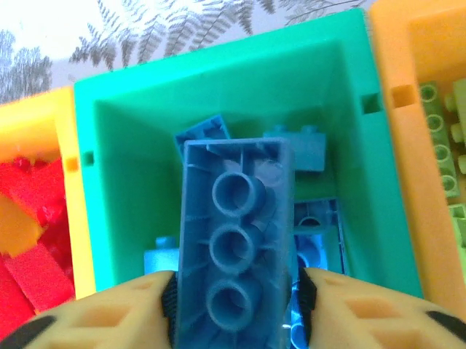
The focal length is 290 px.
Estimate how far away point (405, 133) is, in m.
0.095
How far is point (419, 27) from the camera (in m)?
0.101
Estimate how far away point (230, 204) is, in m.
0.091
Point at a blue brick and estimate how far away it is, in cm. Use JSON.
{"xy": [211, 129], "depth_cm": 14.5}
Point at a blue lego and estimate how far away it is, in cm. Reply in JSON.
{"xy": [238, 181], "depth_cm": 9.1}
